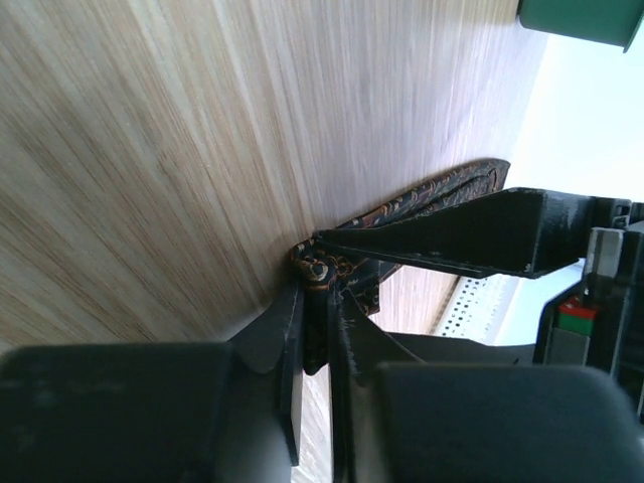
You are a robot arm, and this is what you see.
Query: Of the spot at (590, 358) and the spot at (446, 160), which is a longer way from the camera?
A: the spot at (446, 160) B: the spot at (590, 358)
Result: A
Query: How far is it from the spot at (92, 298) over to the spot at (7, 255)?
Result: 0.019 metres
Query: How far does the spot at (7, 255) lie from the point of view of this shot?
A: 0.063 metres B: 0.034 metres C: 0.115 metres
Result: A
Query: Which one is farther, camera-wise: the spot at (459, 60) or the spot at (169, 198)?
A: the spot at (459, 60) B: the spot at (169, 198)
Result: A
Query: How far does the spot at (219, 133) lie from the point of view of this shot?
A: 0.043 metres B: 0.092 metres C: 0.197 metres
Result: B
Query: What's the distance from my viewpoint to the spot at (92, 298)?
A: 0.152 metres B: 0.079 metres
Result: B
